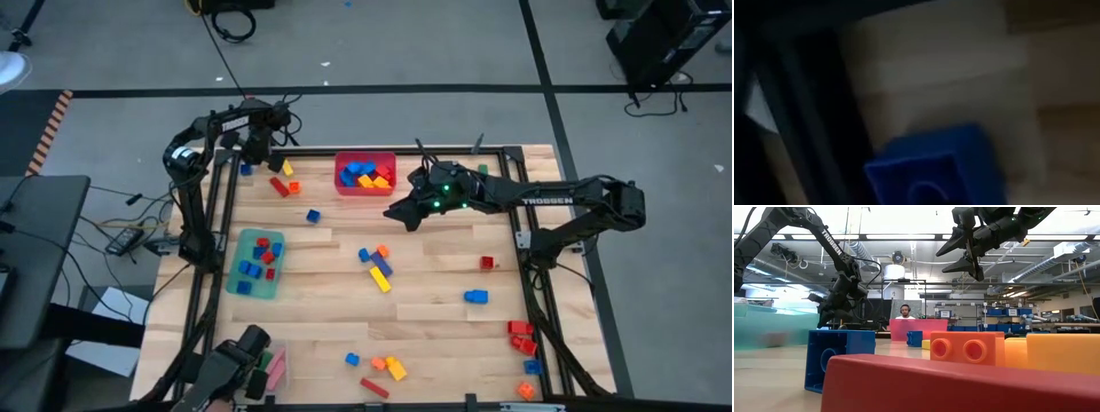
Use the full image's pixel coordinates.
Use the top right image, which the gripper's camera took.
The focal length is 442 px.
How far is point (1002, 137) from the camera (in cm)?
13.2
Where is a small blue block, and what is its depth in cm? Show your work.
Pixel: (934, 174)
Endpoints: (876, 196), (1001, 171)
Size in the image = √((1001 − 876)² + (196 − 171)²) = 127 px
Real size ≈ 3.9 cm
Depth = focal length × real size / size in the image = 442 × 3.9 / 127 = 13.6 cm
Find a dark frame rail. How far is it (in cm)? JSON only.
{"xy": [804, 114], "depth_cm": 13.8}
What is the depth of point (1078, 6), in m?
0.107
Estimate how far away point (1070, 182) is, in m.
0.128
